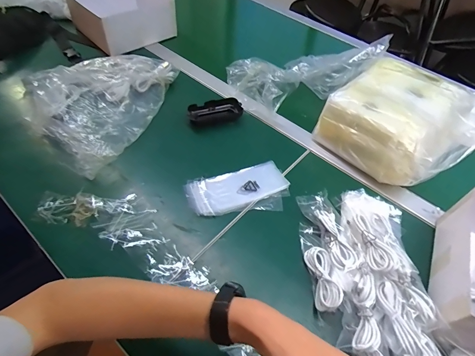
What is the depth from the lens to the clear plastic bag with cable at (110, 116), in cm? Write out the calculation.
Edge pixels: (22, 79), (175, 78)
Real size across the line of sight ≈ 29.2 cm
Size in the image = √((175 - 22)² + (79 - 78)²) = 153 px
Focal length ≈ 300 px
Distance from the camera = focal length × real size / size in the image = 300 × 29.2 / 153 = 57.3 cm
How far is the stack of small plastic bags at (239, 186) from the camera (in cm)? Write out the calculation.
Edge pixels: (188, 202), (285, 177)
Real size across the line of sight ≈ 17.2 cm
Size in the image = √((285 - 188)² + (202 - 177)²) = 100 px
Distance from the camera = focal length × real size / size in the image = 300 × 17.2 / 100 = 51.6 cm
